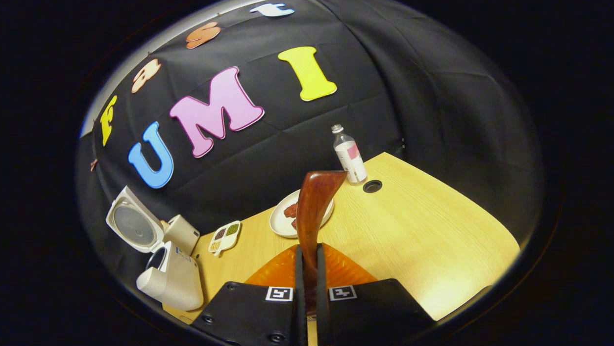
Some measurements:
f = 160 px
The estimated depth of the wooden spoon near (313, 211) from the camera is 10.3 cm.
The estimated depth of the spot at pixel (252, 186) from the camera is 62.5 cm.
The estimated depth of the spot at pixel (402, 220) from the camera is 24.5 cm.
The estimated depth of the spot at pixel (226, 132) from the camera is 53.0 cm.
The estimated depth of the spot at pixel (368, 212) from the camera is 31.3 cm.
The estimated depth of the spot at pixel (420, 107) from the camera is 48.0 cm.
